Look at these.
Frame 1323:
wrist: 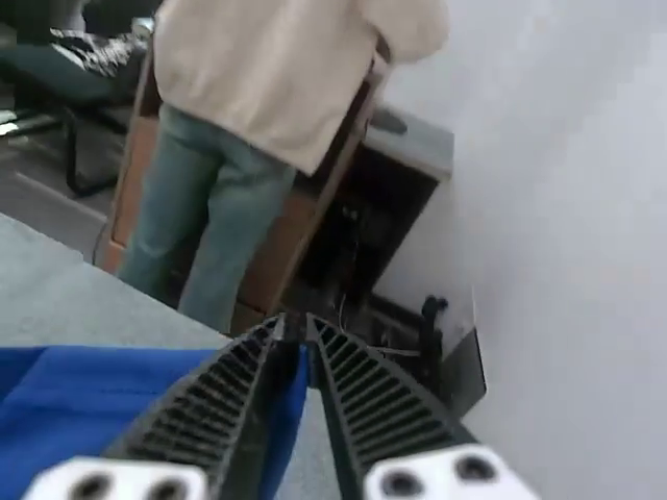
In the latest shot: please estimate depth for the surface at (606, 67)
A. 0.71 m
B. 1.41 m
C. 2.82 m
B. 1.41 m
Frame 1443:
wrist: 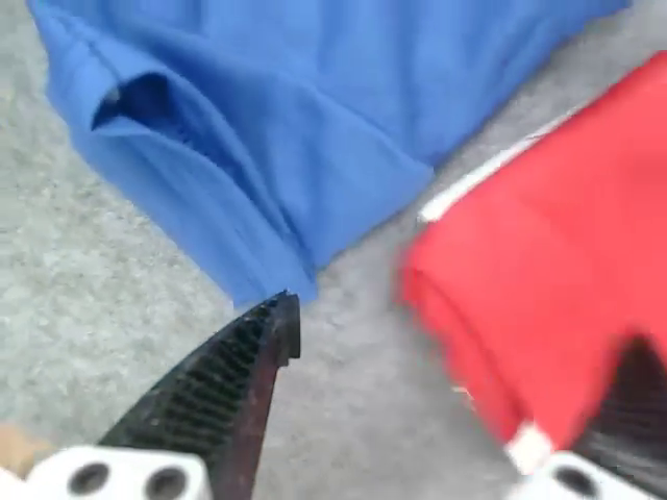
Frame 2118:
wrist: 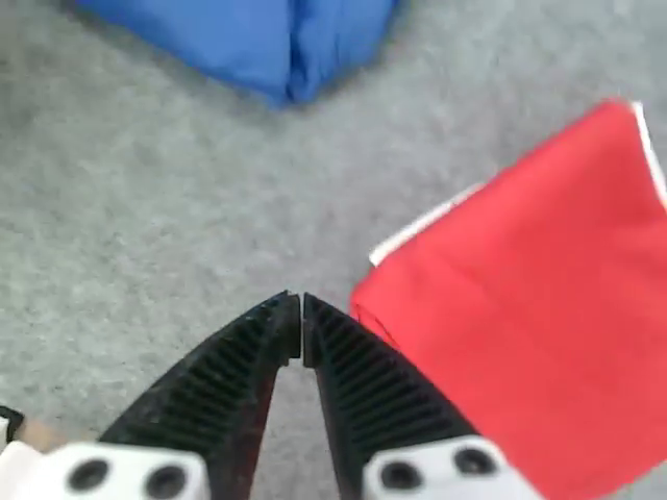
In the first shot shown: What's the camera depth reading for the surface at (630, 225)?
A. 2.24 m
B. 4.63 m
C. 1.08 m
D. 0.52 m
C. 1.08 m
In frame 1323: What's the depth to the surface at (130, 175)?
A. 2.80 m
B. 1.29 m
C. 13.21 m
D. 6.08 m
B. 1.29 m
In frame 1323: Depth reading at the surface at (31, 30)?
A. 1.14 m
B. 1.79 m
B. 1.79 m
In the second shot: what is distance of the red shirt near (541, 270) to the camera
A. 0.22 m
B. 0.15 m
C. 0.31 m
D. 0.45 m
B. 0.15 m
